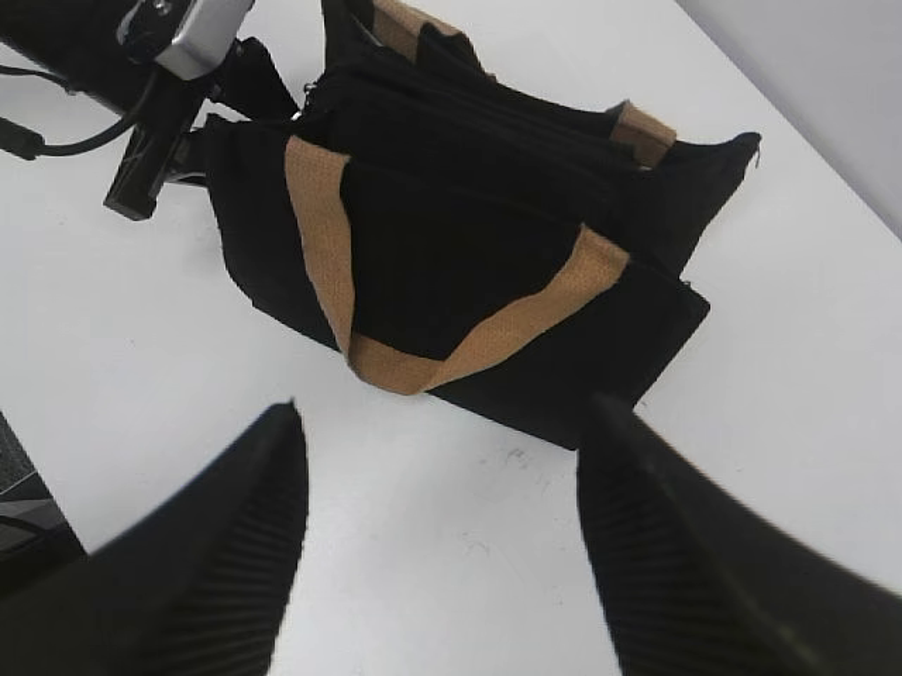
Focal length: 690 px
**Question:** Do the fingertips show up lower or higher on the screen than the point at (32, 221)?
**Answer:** The fingertips are lower in the photo.

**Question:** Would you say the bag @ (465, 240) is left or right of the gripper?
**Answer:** Pretty sure it's right.

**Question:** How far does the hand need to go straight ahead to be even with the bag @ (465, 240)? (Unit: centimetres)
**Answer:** 19.2 centimetres ahead.

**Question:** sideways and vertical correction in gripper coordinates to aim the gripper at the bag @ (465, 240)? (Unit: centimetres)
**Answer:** Shift 1.2 centimetres right and 2.4 centimetres down.

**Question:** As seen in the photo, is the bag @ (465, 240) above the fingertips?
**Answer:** Yes.

